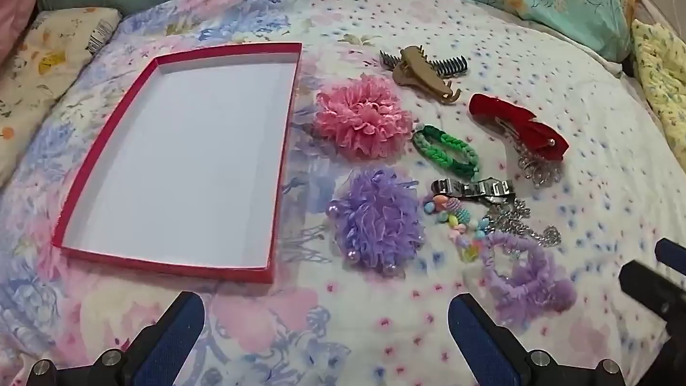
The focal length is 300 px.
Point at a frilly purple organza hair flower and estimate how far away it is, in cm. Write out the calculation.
Position in the image: (378, 229)
Edge pixels: (367, 168), (380, 270)
Size in pixels = √((380 − 367)² + (270 − 168)²) = 103 px
Physical size ≈ 7.6 cm
Depth = focal length × physical size / size in pixels = 300 × 7.6 / 103 = 22.1 cm
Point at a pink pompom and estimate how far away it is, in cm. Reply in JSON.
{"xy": [359, 115], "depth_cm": 24.9}
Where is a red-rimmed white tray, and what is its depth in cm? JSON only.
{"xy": [176, 183], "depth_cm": 24.5}
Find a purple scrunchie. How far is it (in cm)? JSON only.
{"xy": [529, 292], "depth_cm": 17.5}
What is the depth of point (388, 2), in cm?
44.0
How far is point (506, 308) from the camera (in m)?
0.18
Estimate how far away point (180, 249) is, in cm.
21.2
